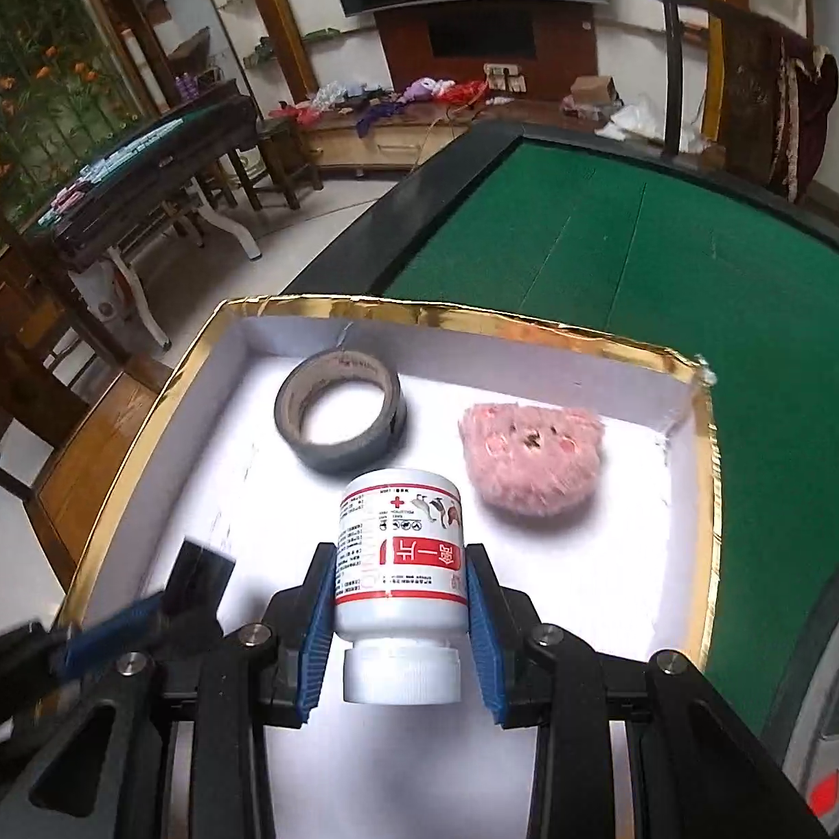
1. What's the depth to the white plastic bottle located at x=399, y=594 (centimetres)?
about 9.3cm
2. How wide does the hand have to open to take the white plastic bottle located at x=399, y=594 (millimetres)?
about 32mm
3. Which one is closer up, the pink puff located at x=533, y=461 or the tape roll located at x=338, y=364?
the pink puff
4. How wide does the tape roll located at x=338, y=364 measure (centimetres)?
about 5.4cm
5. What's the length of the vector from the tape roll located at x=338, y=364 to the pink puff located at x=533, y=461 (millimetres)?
about 103mm
